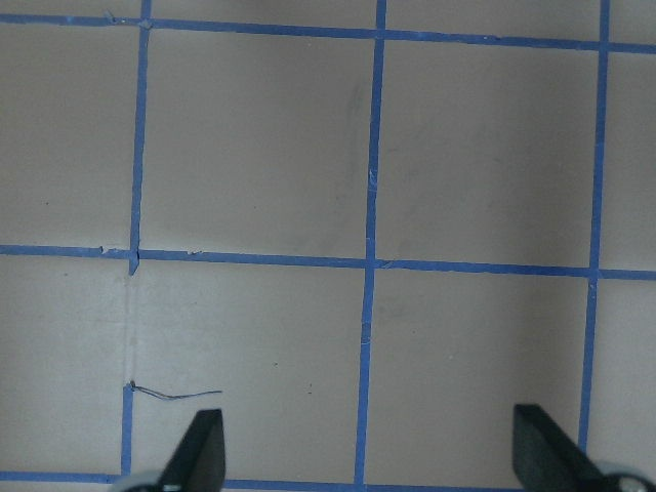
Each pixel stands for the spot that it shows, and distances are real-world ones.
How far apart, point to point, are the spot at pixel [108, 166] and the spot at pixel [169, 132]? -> Around 0.073 metres.
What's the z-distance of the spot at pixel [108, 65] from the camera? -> Around 0.491 metres.
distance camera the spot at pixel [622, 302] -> Around 0.508 metres.
